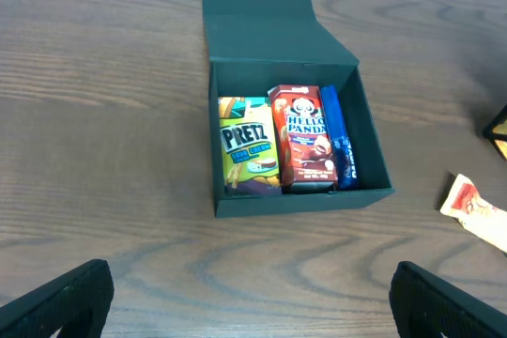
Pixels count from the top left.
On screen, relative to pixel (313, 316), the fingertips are higher.
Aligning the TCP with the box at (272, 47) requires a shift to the right.
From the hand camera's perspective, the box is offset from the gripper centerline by 3.9 cm up.
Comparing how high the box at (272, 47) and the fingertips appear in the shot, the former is higher.
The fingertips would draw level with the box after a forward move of 38.0 cm.
